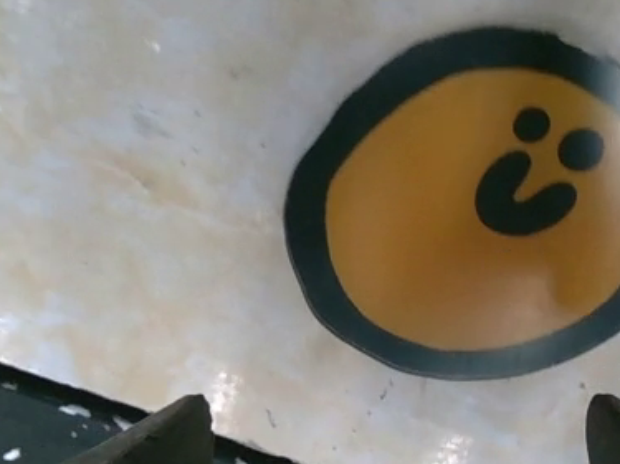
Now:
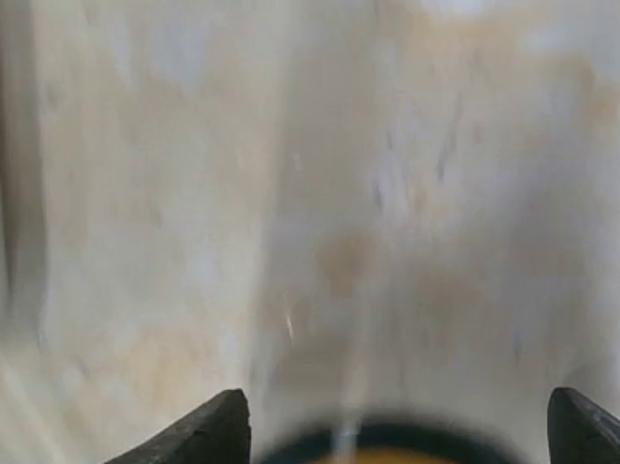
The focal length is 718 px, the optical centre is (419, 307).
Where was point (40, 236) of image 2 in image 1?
out of view
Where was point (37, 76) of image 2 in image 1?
out of view
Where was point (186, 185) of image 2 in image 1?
out of view
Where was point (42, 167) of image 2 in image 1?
out of view
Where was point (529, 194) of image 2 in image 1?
out of view
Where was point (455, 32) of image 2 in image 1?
out of view
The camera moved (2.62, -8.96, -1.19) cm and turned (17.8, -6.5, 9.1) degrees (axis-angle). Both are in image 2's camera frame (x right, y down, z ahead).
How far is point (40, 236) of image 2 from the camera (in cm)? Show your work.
In image 1: out of view, so can't triangulate
Depth by eye ≈ 15.6 cm
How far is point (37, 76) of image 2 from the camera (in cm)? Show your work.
In image 1: out of view, so can't triangulate
Depth by eye ≈ 15.0 cm
